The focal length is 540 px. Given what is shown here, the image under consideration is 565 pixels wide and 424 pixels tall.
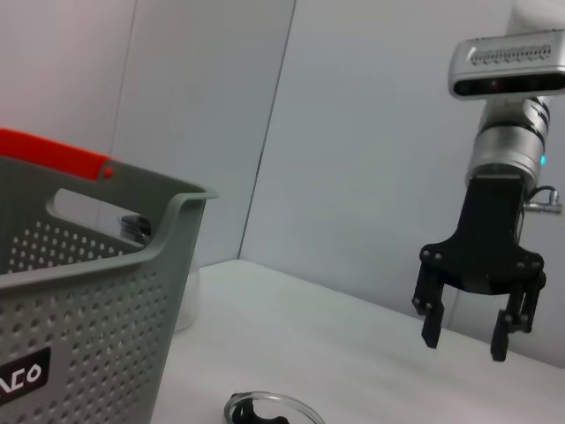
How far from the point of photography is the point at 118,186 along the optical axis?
0.45m

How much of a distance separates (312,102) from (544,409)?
0.58m

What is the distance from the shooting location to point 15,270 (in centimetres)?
48.9

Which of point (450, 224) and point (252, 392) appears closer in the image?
point (252, 392)

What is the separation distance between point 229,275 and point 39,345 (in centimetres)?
63.2

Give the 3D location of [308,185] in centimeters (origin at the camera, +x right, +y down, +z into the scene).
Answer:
(5.7, -5.5, 96.3)

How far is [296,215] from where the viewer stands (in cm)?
97.7

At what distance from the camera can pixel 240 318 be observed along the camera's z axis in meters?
0.71

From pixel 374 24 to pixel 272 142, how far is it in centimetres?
26.5

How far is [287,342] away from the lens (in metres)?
0.67

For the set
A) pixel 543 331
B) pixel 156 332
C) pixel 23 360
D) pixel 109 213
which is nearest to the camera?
pixel 23 360

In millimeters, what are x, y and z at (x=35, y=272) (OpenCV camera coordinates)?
(-111, 26, 250)

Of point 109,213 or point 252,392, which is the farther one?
point 109,213

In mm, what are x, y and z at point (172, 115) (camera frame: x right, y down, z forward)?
(-141, -137, 731)

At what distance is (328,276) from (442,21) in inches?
18.16

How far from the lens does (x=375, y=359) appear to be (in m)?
0.68

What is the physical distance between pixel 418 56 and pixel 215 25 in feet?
1.10

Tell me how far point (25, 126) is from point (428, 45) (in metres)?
0.62

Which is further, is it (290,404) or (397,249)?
(397,249)

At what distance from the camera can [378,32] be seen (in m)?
0.90

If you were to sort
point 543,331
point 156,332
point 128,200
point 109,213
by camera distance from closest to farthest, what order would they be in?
point 156,332, point 128,200, point 109,213, point 543,331

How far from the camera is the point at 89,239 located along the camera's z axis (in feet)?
1.52

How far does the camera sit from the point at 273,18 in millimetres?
907
